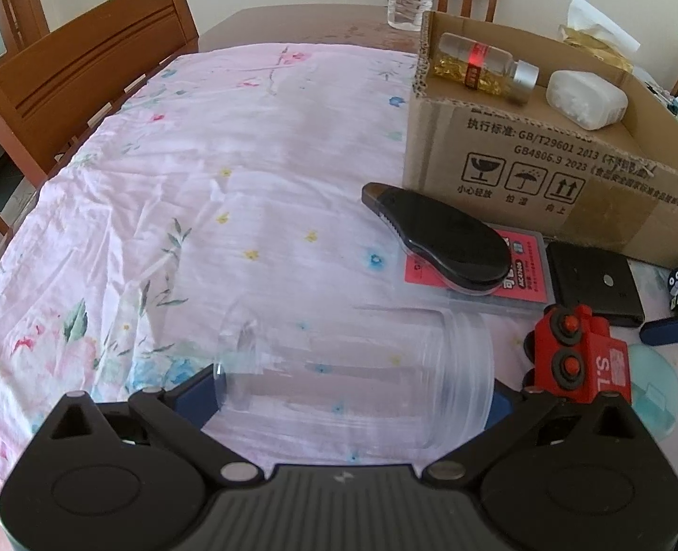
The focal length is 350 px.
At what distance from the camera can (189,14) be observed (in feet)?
1.42

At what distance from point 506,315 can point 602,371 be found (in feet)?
0.19

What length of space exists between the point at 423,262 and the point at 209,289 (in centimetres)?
10.8

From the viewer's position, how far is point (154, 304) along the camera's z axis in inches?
6.54

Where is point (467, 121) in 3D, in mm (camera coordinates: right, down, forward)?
(58, -70, 143)

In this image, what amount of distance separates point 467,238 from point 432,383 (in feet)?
0.26

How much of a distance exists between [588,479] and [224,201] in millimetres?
216

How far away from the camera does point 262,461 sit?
12.9 cm

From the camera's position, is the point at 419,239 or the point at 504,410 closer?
the point at 504,410

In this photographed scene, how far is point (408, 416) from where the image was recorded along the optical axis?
0.423 feet

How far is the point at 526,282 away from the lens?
0.17 metres

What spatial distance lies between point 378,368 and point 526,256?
109 millimetres

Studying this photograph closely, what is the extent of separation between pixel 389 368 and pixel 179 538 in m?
0.10

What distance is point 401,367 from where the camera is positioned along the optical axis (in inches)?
4.94

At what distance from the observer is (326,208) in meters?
0.20

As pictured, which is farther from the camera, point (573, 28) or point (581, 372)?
point (573, 28)

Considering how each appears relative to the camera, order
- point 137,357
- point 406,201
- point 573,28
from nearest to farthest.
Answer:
point 137,357
point 406,201
point 573,28

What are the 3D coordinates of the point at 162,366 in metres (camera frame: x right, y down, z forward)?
(-0.084, 0.043, 0.148)

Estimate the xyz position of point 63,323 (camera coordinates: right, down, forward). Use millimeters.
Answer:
(-164, 27, 162)

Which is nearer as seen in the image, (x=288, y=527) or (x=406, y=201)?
(x=288, y=527)

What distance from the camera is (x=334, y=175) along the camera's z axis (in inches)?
8.64

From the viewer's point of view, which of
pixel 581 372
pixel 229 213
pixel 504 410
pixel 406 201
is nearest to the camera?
pixel 504 410

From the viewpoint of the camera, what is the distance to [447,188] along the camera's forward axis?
0.584 ft
